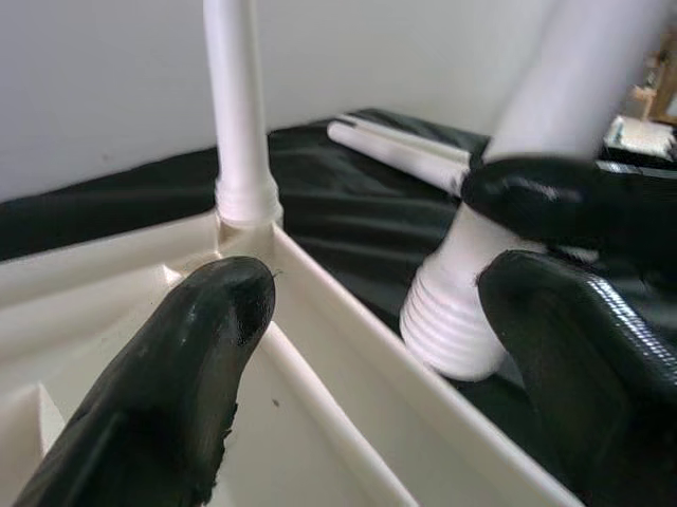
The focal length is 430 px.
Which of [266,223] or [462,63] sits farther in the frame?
[462,63]

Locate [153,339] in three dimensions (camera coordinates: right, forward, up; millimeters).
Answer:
(-29, 64, -13)

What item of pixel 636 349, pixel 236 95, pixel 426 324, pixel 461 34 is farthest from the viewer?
pixel 461 34

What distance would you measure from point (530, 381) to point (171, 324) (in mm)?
67

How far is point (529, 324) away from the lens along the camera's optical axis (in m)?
0.081

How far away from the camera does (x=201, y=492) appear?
6.7cm

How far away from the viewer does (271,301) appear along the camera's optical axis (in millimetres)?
101

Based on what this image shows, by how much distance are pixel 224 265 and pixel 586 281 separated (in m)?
0.069

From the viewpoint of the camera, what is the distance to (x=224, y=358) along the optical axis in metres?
0.073

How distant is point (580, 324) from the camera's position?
6.7 cm

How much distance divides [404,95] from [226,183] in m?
0.599

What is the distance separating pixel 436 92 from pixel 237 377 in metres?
0.899

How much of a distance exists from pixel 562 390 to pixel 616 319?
0.050 feet

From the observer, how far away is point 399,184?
1.614 ft

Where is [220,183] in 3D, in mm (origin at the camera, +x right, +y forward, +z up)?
(-98, 341, 56)

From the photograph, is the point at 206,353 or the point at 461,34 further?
the point at 461,34

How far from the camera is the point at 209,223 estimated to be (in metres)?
0.334

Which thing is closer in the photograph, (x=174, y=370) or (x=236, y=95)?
(x=174, y=370)

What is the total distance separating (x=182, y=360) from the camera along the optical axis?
0.204 feet

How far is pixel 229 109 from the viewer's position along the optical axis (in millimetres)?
319

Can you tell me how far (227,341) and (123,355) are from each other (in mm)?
17

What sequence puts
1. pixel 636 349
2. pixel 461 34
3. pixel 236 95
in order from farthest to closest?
1. pixel 461 34
2. pixel 236 95
3. pixel 636 349

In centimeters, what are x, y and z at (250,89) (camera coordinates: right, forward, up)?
(-6.9, 31.8, 12.3)
